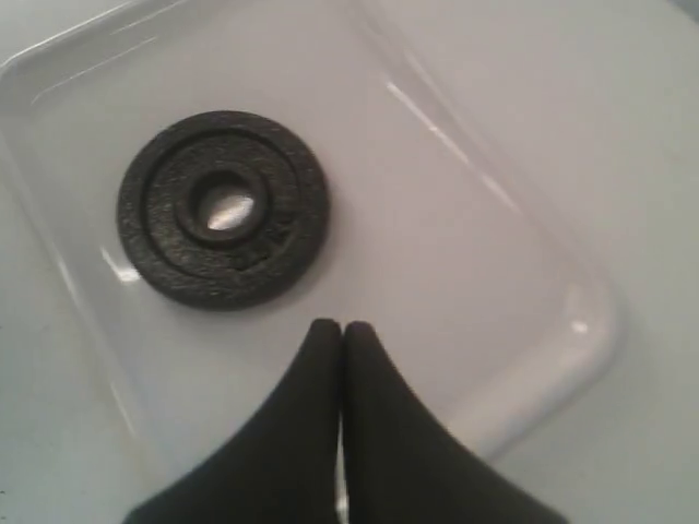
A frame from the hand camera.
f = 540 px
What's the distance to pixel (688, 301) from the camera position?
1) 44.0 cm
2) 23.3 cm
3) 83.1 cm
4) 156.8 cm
2
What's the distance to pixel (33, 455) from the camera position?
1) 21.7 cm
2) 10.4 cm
1
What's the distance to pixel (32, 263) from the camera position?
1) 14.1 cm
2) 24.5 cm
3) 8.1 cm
2
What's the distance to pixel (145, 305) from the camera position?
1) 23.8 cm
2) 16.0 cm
1
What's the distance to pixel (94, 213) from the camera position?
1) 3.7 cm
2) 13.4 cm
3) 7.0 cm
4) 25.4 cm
4
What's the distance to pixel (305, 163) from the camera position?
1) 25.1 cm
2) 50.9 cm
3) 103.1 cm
1
